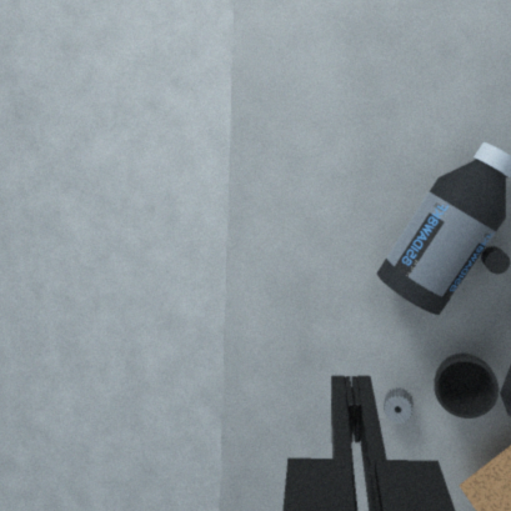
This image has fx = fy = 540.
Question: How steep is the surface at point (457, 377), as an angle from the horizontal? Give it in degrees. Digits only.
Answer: 0

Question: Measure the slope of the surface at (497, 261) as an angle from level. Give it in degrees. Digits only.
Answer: 0

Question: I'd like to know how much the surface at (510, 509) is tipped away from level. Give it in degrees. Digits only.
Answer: 31

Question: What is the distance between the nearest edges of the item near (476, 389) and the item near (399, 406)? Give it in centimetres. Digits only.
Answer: 2.4

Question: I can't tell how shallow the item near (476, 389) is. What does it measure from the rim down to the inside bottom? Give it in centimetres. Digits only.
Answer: 3.2

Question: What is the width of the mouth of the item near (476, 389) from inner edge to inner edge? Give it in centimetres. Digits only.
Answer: 4.3

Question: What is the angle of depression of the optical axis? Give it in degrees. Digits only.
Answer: 71

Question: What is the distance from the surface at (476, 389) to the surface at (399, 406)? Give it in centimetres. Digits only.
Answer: 6.6

